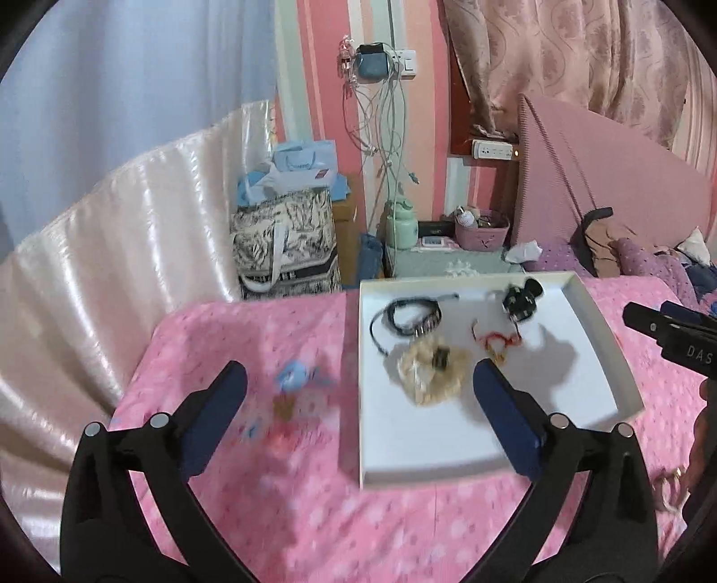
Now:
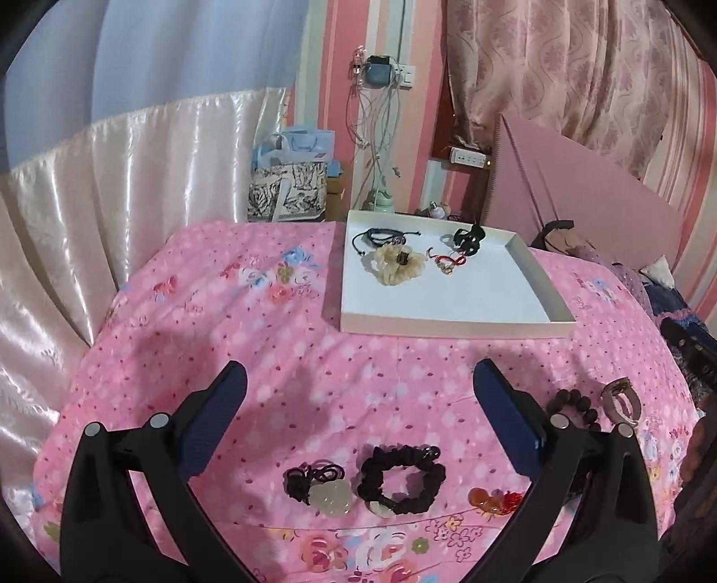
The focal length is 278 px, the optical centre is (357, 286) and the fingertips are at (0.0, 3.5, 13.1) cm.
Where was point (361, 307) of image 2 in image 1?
[388, 456]
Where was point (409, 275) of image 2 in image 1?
[450, 389]
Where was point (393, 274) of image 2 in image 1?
[428, 388]
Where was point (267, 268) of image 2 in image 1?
[261, 402]
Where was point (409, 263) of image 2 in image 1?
[449, 369]
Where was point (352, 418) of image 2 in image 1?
out of view
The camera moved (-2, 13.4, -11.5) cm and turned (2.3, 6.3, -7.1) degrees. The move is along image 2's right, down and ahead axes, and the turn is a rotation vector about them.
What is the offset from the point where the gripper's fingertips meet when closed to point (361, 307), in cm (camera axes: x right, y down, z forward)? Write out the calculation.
Same point in image 1: (388, 456)
Lens distortion: too large to triangulate
Depth ≈ 33.4 cm
Right of the camera = (x − centre x) × depth ÷ focal length = (361 − 357) × 33.4 ÷ 278 = 0.5 cm
Down from the camera = (y − centre y) × depth ÷ focal length = (307 − 286) × 33.4 ÷ 278 = 2.5 cm
From the fingertips = (right, down, depth) − fingertips = (0.5, 2.5, 33.4) − (0.0, 3.5, 13.1) = (0.5, -1.0, 20.3) cm
Is that point where the fingertips would close? no
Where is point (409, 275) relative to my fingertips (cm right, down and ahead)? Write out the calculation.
Same point in image 1: (450, 389)
Lens distortion: small
With the camera's turn undone = (450, 389) rotated by (-2.3, -6.3, 7.1) degrees = (405, 408)
Disparity in y = 408 − 275 = 133 px
Pixels from centre = 408 − 286 = 122 px
Depth = (focal length × move down − pixels from centre × move ahead) ÷ disparity = (278 × 13.4 − 122 × (-11.5)) ÷ 133 = (3725.2 − (-1403)) ÷ 133 = 5128.2 ÷ 133 = 38.6 cm
Right of the camera = (x − centre x) × depth ÷ focal length = (409 − 357) × 38.6 ÷ 278 = 7.2 cm
Down from the camera = (y − centre y) × depth ÷ focal length = (275 − 286) × 38.6 ÷ 278 = -1.5 cm
From the fingertips = (right, down, depth) − fingertips = (7.2, -1.5, 38.6) − (0.0, 3.5, 13.1) = (7.2, -5.0, 25.5) cm
Is that point where the fingertips would close? no
